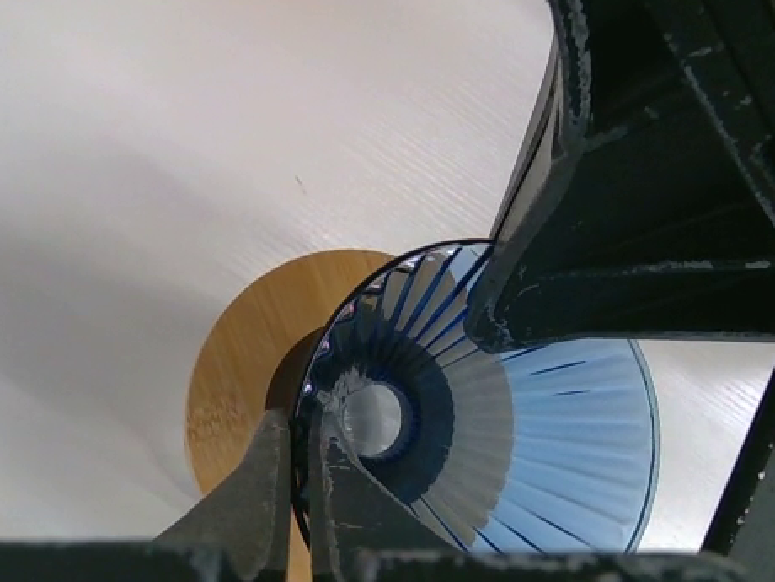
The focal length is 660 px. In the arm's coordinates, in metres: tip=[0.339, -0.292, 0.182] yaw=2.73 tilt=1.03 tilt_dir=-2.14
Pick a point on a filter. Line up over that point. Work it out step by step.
Filter: at (518, 451)
Going straight down, the gripper lands at: (219, 431)
Offset right in the image: about 0.074 m
Offset up in the image: about -0.007 m
Image right, in the arm's axes = (cos(yaw), sin(yaw)) = (cos(2.73), sin(2.73)) = (-0.916, 0.400)
Image up, in the arm's axes = (-sin(yaw), cos(yaw)) = (-0.400, -0.916)
Move = offset right * image right + offset up * image up = 0.074 * (-0.916, 0.400) + (-0.007) * (-0.400, -0.916) = (-0.065, 0.036) m
Goal = tip + move = (0.339, -0.292) + (-0.065, 0.036) = (0.274, -0.256) m
Distance to move = sqrt((-0.065)^2 + 0.036^2) = 0.074 m
Lined up already (within 0.02 m)? 0.074 >= 0.02, so no
